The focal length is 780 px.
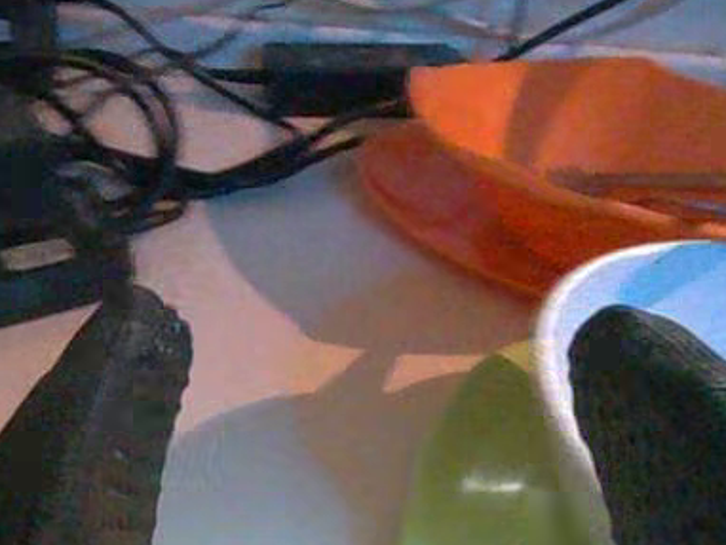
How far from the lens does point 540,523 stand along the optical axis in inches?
8.56

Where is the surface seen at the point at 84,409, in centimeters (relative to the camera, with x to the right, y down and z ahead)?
(-2.7, 1.3, 7.2)

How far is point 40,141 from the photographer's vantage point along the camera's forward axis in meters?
0.26

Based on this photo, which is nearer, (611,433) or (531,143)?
(611,433)

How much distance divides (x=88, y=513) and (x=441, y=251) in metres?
0.28

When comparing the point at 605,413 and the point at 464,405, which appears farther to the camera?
the point at 464,405

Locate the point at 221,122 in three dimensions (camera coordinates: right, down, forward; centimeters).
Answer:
(-8.5, -8.9, 45.1)

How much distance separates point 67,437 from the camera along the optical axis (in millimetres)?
67

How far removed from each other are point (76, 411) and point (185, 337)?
27 millimetres

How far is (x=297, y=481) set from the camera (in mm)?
234

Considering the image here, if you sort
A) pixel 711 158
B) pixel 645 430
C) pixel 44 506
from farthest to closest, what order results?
pixel 711 158 → pixel 645 430 → pixel 44 506

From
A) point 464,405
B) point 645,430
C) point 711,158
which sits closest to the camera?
point 645,430

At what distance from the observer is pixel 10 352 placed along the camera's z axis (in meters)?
0.27

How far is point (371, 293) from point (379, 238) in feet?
0.14

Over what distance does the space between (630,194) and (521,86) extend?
8.2 centimetres

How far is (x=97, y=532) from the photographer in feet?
0.21

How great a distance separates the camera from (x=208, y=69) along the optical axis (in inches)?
19.16

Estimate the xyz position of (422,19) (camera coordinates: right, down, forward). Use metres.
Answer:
(0.039, -0.169, 0.516)

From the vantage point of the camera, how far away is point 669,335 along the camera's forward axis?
0.09 metres

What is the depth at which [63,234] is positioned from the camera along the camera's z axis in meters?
0.29

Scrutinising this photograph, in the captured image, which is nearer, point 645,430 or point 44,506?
point 44,506

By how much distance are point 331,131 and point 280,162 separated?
0.156ft
